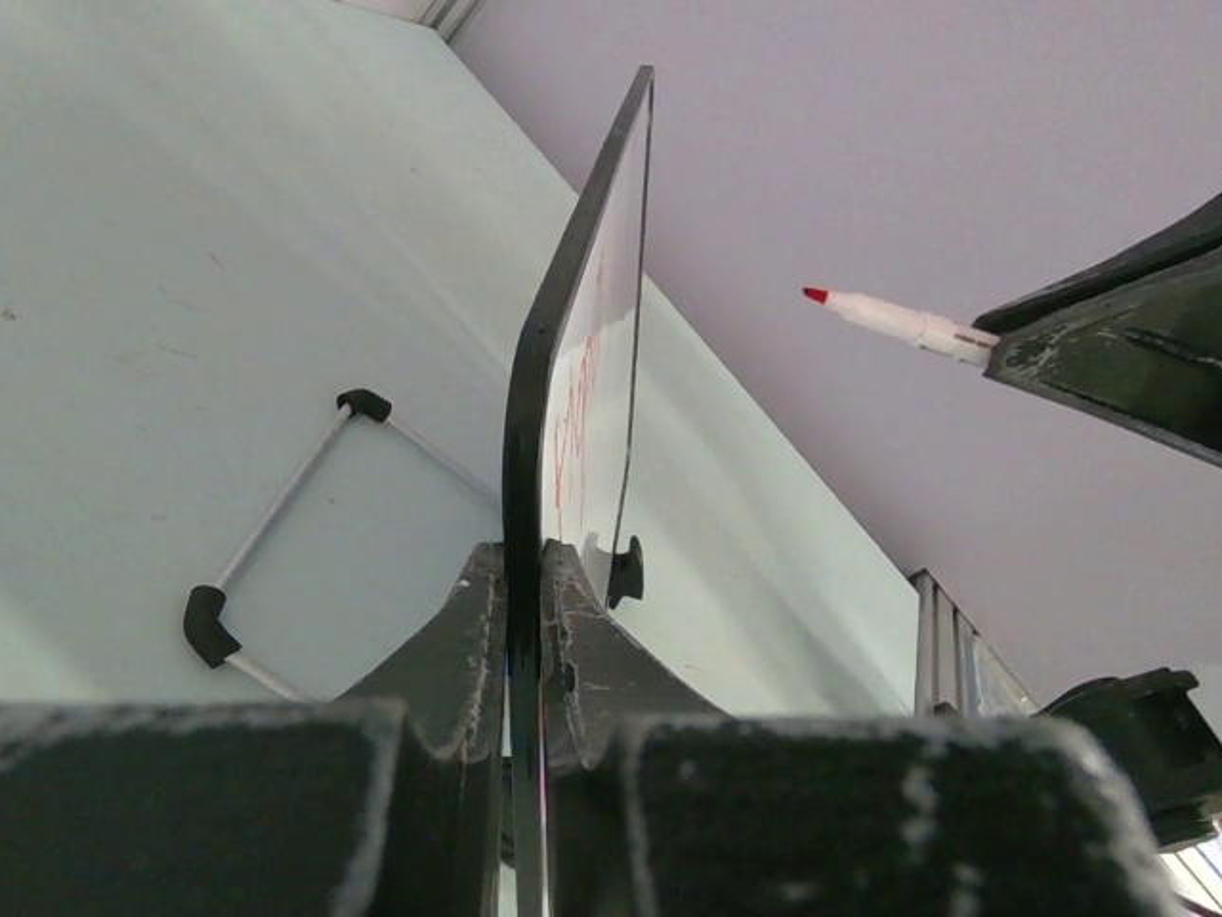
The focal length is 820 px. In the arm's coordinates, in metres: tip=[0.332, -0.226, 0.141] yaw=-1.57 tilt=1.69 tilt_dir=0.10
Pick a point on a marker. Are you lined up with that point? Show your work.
Marker: pixel (923, 329)
Where the gripper would land if it went straight down: (202, 840)
Offset right in the picture: about 0.094 m
Offset up in the picture: about 0.099 m
Picture right, in the arm's axes = (cos(yaw), sin(yaw)) = (cos(-1.57), sin(-1.57)) = (0.001, -1.000)
Picture up, in the arm's axes = (-sin(yaw), cos(yaw)) = (1.000, 0.001)
Move = offset right * picture right + offset up * picture up = 0.094 * (0.001, -1.000) + 0.099 * (1.000, 0.001) = (0.099, -0.094) m
New position = tip + move = (0.332, -0.226) + (0.099, -0.094) = (0.431, -0.320) m
Length of the move = sqrt(0.099^2 + (-0.094)^2) = 0.137 m
Lined up (within 0.02 m)? 0.137 >= 0.02, so no
